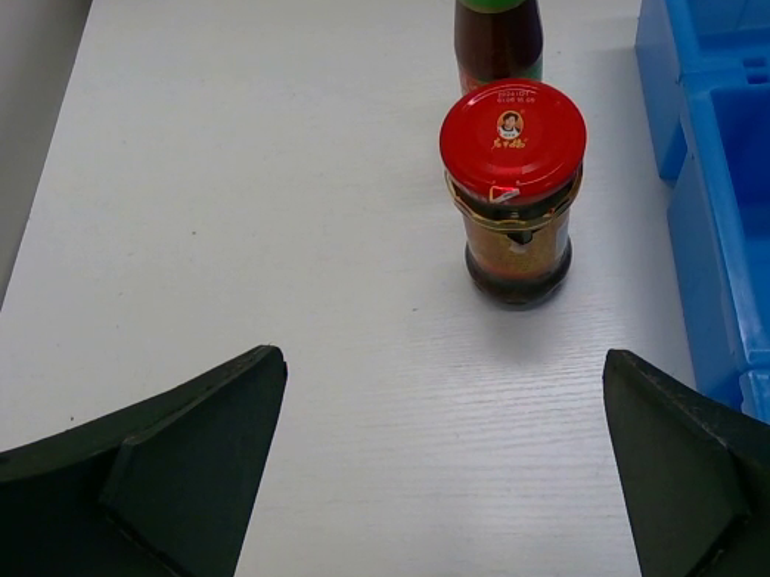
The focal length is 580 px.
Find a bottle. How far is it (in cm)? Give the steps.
Pixel: (499, 36)
Edge pixels: (456, 15), (539, 15)
Apparent size = 539 - 456 = 83 px
True size ≈ 4.5 cm
Distance = focal length · true size / apparent size = 580 · 4.5 / 83 = 31.4 cm
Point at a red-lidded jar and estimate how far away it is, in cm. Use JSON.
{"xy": [512, 139], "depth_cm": 25.6}
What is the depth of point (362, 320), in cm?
37.8
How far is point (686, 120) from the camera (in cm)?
28.6
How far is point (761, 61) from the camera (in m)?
0.29
